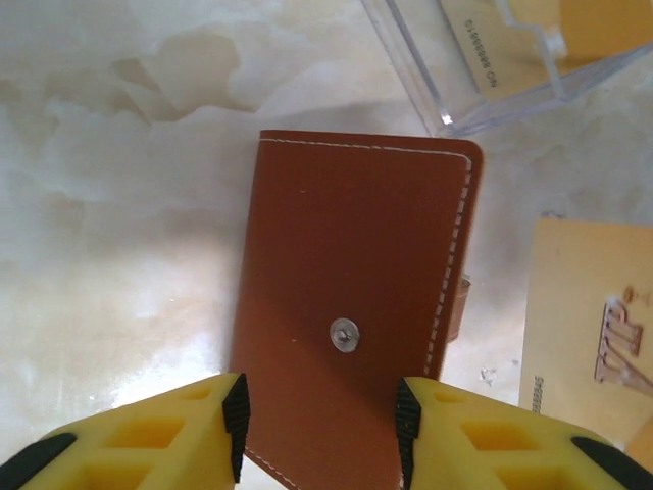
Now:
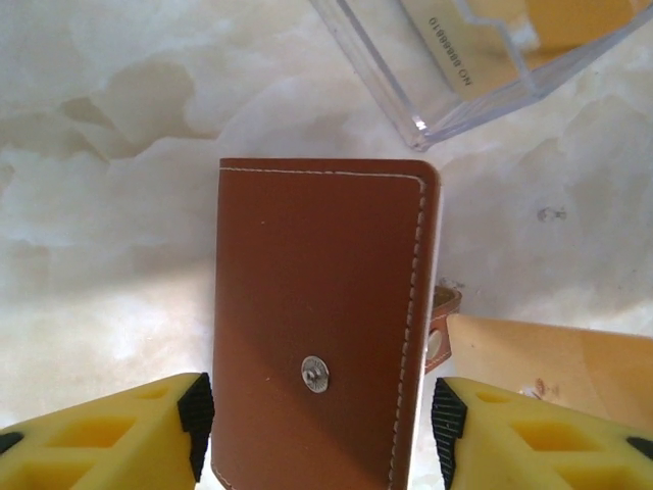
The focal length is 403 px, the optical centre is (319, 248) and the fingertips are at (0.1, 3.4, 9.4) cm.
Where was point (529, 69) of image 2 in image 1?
[559, 74]
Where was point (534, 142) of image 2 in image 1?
[544, 147]
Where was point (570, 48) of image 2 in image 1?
[596, 59]
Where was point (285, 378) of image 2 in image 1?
[312, 339]
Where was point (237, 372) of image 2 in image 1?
[262, 334]
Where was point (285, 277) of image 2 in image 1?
[324, 243]
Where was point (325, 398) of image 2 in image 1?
[354, 358]
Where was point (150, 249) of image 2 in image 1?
[182, 213]
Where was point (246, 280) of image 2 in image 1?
[282, 245]
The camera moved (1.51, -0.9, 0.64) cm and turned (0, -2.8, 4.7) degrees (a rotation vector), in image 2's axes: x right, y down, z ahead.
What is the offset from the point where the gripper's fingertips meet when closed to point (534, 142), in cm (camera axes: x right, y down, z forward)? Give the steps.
Same point in image 1: (544, 147)
Lens distortion: small
Corrected for the turn = (544, 147) rotated by (0, 2.8, -4.7) degrees = (561, 125)
Shift in x = 561 − 534 = 27 px
Pixels from centre = 561 − 319 = 242 px
Depth = (focal length × move right − pixels from centre × move ahead) / shift = (403 × 1.51 − 242 × 0.64) / 27 = (608.53 − 154.88) / 27 = 453.65 / 27 = 16.8 cm
Right of the camera = (x − centre x) × depth / focal length = (534 − 319) × 16.8 / 403 = 9.0 cm
Down from the camera = (y − centre y) × depth / focal length = (142 − 248) × 16.8 / 403 = -4.4 cm
Offset = (right, down, depth) − fingertips = (9.0, -4.4, 16.8) − (0.1, 3.4, 9.4) = (8.9, -7.8, 7.4) cm
Is that point where the fingertips would close? no
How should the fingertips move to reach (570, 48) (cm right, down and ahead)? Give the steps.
Same point in image 1: (596, 59)
Lens distortion: small
Corrected for the turn = (596, 59) rotated by (0, 2.8, -4.7) degrees = (609, 29)
Shift in x = 609 − 570 = 39 px
Pixels from centre = 609 − 319 = 290 px
Depth = (focal length × move right − pixels from centre × move ahead) / shift = (403 × 1.51 − 290 × 0.64) / 39 = (608.53 − 185.6) / 39 = 422.93 / 39 = 10.8 cm
Right of the camera = (x − centre x) × depth / focal length = (570 − 319) × 10.8 / 403 = 6.7 cm
Down from the camera = (y − centre y) × depth / focal length = (48 − 248) × 10.8 / 403 = -5.4 cm
Offset = (right, down, depth) − fingertips = (6.7, -5.4, 10.8) − (0.1, 3.4, 9.4) = (6.6, -8.8, 1.4) cm
Is that point where the fingertips would close? no
